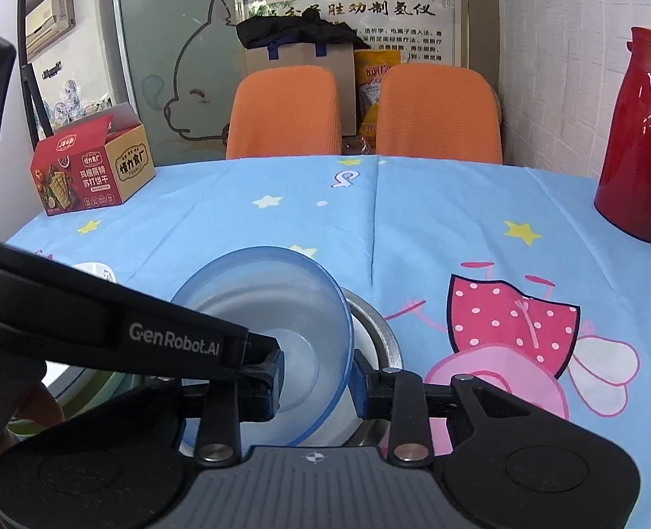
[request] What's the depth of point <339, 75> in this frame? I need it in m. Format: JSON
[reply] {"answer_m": 1.077}
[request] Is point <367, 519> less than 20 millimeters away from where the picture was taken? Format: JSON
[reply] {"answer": false}
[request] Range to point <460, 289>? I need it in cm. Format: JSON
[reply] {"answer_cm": 26.1}
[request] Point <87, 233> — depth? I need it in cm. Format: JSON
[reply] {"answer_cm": 40.6}
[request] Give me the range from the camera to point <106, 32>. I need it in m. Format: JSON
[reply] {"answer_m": 1.206}
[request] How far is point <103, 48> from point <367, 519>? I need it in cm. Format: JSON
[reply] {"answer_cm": 215.0}
